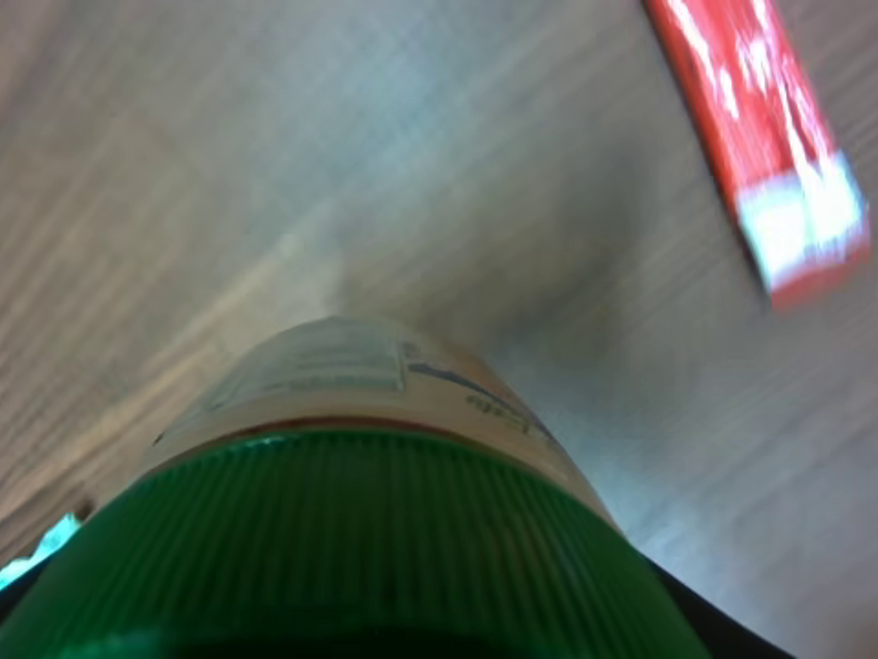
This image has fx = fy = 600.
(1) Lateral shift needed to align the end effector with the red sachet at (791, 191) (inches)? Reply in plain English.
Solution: Measured sideways from the fingers, the position of the red sachet at (791, 191) is 5 inches to the right.
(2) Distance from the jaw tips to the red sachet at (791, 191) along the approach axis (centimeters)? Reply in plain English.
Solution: Looking down the gripper's axis, the fingertips are behind the red sachet at (791, 191) by 11 centimeters.
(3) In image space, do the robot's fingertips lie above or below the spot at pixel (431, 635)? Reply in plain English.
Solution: The robot's fingertips appear above the spot at pixel (431, 635) in the camera image.
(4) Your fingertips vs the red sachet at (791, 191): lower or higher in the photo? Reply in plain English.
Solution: The fingertips are lower in the photo.
